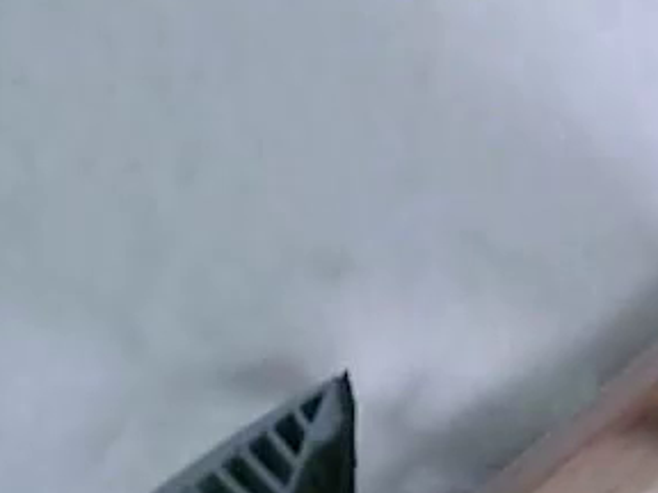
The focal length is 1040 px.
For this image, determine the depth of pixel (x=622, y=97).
4.9 inches
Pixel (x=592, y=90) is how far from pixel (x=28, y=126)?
2.7 inches
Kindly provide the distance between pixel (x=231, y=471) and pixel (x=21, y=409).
1.6 inches
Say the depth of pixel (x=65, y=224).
5.2 inches
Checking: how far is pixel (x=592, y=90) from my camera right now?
4.9 inches
